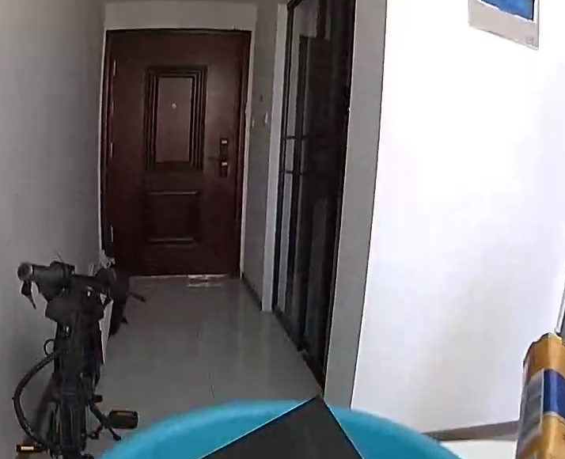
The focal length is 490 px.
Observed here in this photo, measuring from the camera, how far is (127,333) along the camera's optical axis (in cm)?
292.4

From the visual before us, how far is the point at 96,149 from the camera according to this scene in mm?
3764

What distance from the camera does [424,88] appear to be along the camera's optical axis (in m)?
1.582

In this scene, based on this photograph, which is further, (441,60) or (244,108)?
(244,108)

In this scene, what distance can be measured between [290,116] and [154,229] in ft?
5.445

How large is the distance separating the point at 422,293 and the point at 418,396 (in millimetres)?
430

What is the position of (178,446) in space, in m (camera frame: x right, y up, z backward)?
(-0.100, -0.201, -0.417)

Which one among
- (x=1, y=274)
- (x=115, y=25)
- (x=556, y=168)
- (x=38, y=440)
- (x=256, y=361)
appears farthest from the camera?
(x=115, y=25)

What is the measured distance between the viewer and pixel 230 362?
262.7 cm

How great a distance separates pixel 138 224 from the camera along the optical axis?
13.495ft

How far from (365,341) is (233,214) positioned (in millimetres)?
2747

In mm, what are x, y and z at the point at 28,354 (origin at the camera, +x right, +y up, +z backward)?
(-1069, -469, -1789)

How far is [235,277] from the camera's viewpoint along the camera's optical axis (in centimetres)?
437.7

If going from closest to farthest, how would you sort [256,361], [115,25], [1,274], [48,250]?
1. [1,274]
2. [48,250]
3. [256,361]
4. [115,25]

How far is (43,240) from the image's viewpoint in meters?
2.151

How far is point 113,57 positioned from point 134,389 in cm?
291.4

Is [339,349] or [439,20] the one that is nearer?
[439,20]

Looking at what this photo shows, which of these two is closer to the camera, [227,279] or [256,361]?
[256,361]

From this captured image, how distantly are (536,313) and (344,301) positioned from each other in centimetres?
83.3

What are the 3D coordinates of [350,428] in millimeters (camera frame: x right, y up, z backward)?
(70, -196, -453)

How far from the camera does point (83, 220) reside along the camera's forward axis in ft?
10.756

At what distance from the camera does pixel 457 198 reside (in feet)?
5.488

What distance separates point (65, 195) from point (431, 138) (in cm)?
207.5
